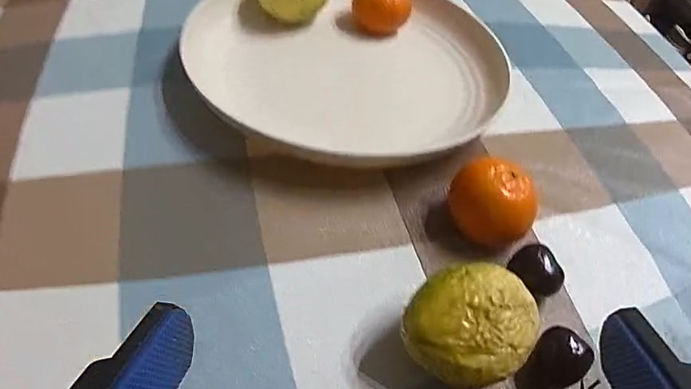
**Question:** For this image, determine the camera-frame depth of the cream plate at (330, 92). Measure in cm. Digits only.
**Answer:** 30.9

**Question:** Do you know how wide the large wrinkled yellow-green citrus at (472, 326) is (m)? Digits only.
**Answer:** 0.050

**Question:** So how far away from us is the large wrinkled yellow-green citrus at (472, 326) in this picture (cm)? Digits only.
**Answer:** 17.0

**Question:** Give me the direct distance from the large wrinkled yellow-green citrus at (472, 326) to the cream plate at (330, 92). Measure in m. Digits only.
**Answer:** 0.188

